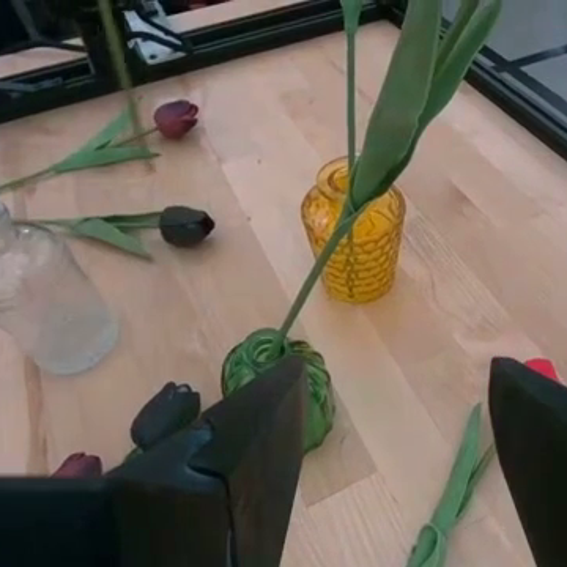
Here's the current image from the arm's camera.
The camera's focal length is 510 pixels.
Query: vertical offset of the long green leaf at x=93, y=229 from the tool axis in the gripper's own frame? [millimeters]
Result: 56 millimeters down.
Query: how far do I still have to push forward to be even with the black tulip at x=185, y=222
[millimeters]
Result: 313 millimeters forward.
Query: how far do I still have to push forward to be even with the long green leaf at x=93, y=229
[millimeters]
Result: 344 millimeters forward.
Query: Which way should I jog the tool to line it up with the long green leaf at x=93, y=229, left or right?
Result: left
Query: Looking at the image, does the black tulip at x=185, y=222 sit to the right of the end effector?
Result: no
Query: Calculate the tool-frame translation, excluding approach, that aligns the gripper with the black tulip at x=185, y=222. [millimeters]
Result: 150 millimeters left, then 42 millimeters down.
